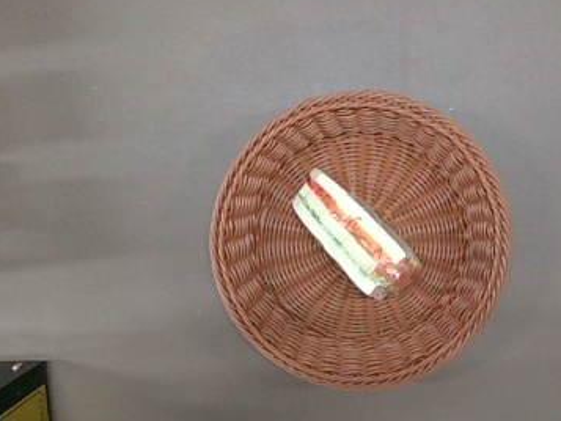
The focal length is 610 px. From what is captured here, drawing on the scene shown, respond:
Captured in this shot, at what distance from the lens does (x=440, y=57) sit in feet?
1.97

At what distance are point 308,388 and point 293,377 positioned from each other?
2.1cm

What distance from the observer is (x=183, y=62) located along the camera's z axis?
62.3cm

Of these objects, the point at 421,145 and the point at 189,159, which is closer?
the point at 421,145

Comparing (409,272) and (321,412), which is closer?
(409,272)

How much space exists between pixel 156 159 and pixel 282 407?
287 mm

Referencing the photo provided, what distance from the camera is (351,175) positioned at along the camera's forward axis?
23.68 inches

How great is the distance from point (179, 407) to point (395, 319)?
0.814ft

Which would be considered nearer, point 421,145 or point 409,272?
point 409,272

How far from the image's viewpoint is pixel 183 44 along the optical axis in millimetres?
622

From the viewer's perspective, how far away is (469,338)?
1.818ft

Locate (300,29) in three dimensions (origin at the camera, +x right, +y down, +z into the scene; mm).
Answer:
(22, -175, 611)

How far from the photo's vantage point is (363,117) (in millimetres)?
577

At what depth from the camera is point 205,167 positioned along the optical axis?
0.63 metres

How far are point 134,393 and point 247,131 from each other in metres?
0.30

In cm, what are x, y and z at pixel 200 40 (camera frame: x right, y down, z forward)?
(-7.5, -16.3, 62.0)

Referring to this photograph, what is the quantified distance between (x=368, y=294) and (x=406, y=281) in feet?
0.12

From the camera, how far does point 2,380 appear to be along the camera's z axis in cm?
59.8

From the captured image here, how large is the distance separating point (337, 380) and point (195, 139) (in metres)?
0.28

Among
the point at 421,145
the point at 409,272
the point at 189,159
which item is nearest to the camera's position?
the point at 409,272

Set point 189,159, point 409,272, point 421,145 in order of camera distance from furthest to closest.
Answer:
point 189,159 → point 421,145 → point 409,272

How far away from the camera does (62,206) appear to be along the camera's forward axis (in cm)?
64.5

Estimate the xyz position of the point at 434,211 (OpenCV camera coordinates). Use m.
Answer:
(0.153, 0.001, 0.593)
